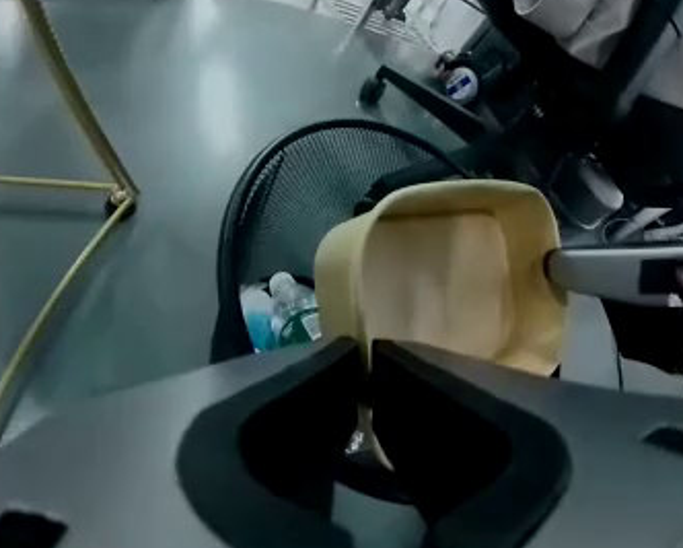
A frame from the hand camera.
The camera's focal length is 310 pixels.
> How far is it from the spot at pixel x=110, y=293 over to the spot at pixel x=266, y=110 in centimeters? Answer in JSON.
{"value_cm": 40.6}
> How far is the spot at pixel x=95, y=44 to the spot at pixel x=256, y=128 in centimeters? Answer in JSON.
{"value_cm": 35.4}
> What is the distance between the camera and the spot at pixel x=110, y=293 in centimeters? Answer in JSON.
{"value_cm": 31.5}
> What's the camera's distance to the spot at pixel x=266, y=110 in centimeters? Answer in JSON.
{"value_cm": 51.9}
